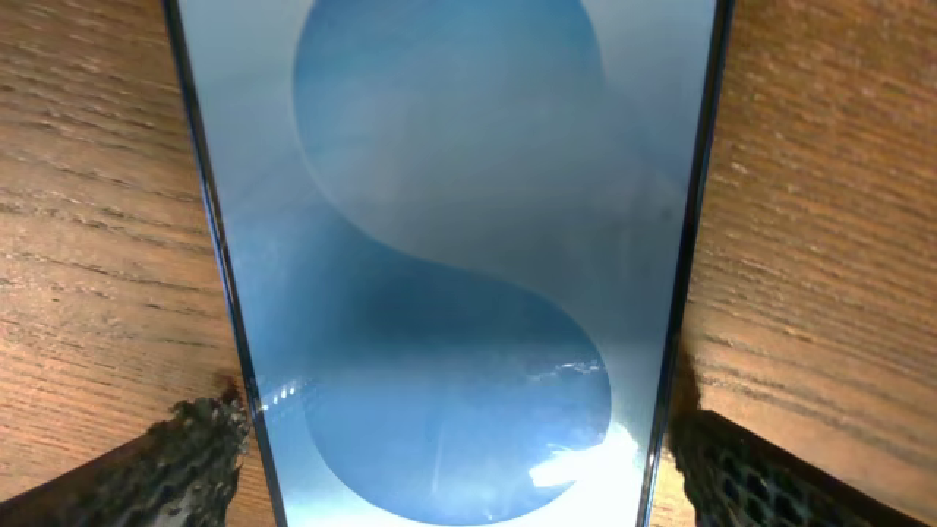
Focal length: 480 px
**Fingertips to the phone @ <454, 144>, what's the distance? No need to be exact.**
2 in

